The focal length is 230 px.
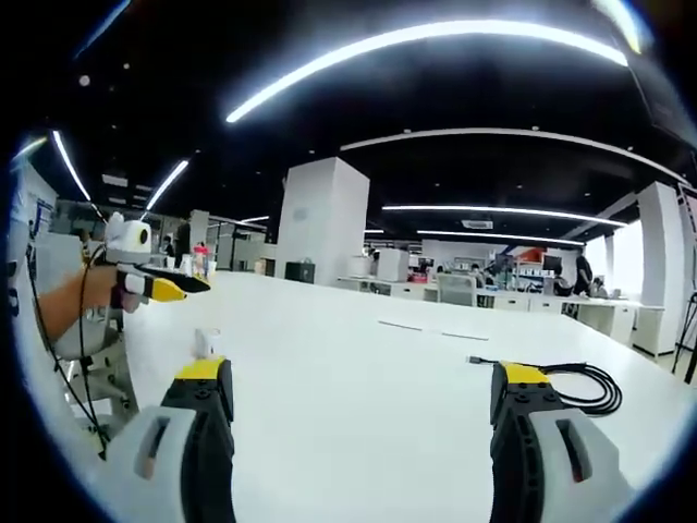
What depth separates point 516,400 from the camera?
63mm

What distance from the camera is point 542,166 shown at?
8.331 feet

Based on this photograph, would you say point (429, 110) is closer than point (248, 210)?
Yes

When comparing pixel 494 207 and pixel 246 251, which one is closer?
pixel 494 207

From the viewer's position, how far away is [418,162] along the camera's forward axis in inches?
137.28

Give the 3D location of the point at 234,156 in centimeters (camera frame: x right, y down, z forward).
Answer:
(-225.8, -195.0, 331.1)

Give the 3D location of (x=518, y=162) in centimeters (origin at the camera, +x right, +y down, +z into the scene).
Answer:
(248.9, -162.0, 272.6)

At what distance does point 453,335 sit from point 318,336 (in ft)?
1.060

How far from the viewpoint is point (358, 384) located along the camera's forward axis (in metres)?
0.262

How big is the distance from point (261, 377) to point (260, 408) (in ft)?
0.217

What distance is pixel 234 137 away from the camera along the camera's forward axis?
2791 mm

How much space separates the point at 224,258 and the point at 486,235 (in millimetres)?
6565

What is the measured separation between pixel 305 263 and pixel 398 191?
2686 mm

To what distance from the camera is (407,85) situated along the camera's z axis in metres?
1.858

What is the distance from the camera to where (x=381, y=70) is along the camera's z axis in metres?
1.685

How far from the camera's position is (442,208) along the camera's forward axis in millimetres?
4697

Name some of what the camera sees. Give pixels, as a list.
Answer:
- coiled Type-C cable [572,381]

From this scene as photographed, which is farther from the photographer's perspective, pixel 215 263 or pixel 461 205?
pixel 461 205
